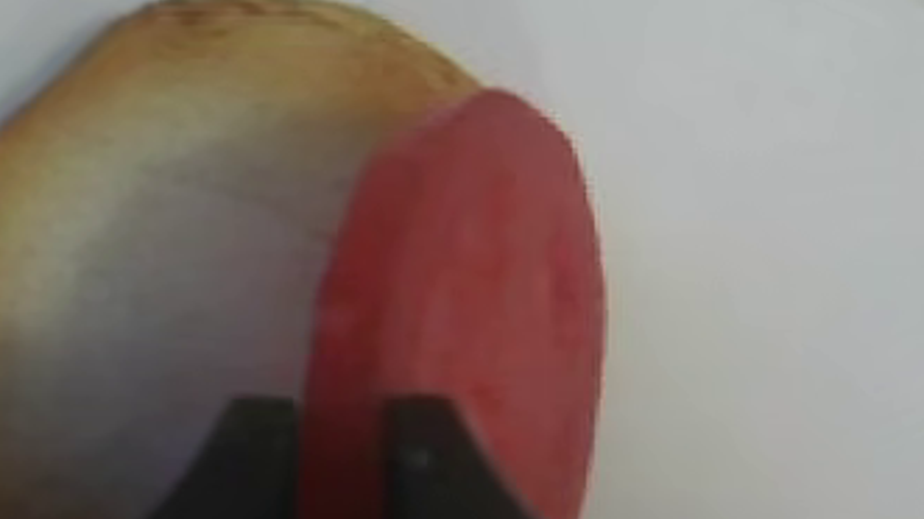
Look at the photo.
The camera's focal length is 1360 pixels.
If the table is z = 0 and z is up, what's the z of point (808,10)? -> 0.000m
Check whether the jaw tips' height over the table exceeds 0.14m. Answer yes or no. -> no
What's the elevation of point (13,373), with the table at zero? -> 0.024m
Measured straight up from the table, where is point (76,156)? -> 0.021m
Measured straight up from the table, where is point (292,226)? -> 0.023m
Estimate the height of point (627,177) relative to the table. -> 0.000m
